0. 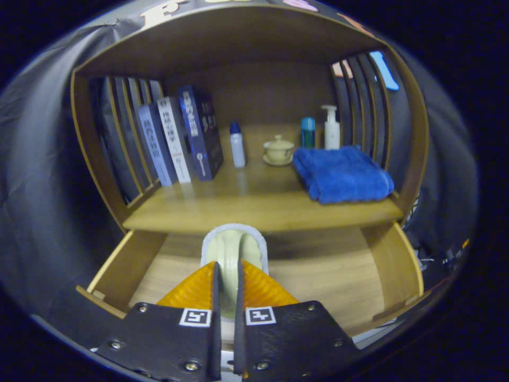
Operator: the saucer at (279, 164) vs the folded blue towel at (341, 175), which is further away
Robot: the saucer
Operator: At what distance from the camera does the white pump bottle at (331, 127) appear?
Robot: 40.6 cm
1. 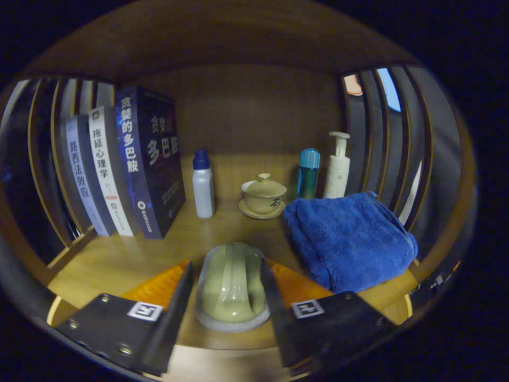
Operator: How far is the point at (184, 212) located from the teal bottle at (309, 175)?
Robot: 25.5 cm
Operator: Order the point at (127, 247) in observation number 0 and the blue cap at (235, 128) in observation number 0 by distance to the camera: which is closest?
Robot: the point at (127, 247) in observation number 0
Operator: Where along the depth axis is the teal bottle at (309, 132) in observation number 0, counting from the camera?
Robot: 41.3 cm
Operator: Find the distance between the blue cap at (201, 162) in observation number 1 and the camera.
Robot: 28.0 cm
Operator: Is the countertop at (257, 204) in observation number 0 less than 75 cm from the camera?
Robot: yes
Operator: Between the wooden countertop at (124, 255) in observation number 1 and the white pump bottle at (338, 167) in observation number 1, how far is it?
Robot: 40.7 cm
